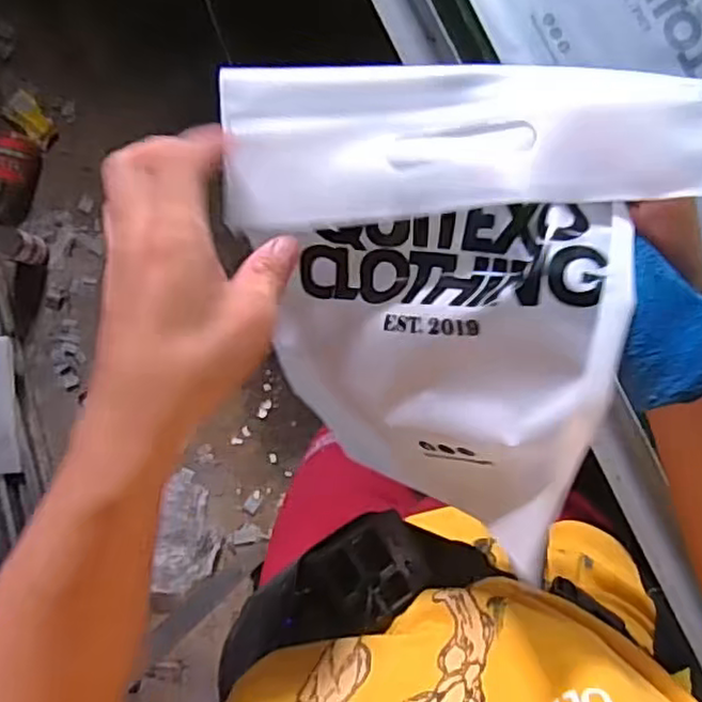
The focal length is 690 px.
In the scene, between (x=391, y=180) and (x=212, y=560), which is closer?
(x=391, y=180)

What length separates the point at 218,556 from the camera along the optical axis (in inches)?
56.21

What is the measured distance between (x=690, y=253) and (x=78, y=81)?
5.234ft

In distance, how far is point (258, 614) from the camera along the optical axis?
535 mm

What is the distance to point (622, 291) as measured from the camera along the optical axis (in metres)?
0.300

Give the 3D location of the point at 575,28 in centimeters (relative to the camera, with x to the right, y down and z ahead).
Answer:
(19.1, -27.4, 55.6)

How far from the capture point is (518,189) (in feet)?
1.103

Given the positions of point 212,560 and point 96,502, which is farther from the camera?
point 212,560

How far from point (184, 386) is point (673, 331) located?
0.223 meters

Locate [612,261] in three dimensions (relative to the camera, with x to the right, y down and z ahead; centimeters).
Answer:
(12.4, -4.2, 30.8)

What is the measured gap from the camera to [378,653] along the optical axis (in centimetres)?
40.9

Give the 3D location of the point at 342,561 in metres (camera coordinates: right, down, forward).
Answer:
(-0.002, 0.132, 0.448)

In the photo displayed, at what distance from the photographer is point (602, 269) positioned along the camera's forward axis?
0.309m

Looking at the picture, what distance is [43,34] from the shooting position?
5.149ft

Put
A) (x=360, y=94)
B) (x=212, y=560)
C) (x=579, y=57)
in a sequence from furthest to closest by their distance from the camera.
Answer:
(x=212, y=560) > (x=579, y=57) > (x=360, y=94)

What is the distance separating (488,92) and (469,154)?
0.034 meters

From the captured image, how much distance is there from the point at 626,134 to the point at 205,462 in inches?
48.49

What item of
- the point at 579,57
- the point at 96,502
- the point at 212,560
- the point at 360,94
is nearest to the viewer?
the point at 96,502

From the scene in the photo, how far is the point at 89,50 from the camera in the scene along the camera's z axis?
1638mm

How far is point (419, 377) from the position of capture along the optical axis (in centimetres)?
37.9

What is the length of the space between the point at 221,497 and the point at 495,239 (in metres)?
1.197

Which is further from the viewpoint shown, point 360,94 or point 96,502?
point 360,94

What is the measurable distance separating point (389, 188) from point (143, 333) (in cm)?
14.1
